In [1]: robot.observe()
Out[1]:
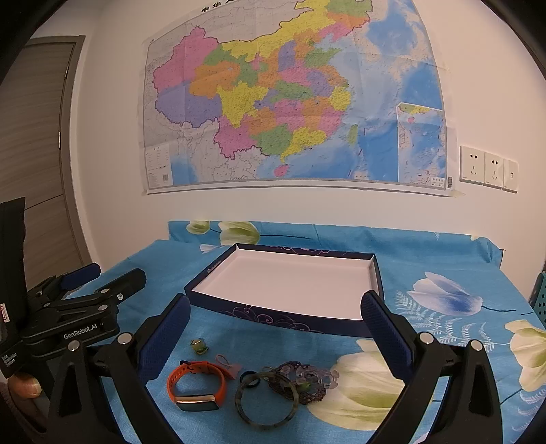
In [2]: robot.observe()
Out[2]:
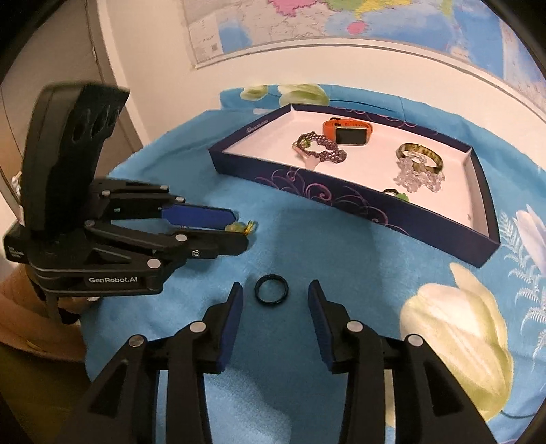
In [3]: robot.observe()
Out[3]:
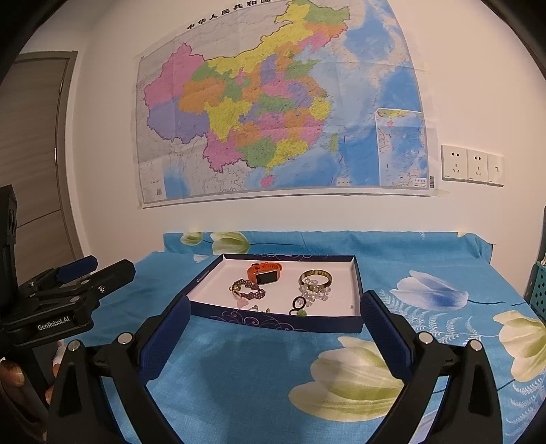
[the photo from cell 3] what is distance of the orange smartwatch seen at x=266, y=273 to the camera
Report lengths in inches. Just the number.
15.3
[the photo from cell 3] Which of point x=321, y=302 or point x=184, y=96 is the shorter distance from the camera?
point x=321, y=302
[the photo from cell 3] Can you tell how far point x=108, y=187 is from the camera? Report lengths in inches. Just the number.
27.9
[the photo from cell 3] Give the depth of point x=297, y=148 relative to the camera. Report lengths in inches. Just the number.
18.4
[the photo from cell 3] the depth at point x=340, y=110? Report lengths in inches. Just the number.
16.0
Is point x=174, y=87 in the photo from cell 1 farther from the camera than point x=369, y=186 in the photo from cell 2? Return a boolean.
True
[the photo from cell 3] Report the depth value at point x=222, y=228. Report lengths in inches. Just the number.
23.5
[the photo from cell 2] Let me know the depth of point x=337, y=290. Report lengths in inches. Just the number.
4.9
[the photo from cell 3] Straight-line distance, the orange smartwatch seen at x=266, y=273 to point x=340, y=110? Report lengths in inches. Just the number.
15.7
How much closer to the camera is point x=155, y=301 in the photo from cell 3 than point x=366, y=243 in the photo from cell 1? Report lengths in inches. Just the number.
4.2
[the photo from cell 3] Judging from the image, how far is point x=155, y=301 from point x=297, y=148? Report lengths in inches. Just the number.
18.0
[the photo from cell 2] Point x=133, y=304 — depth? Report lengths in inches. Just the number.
5.4
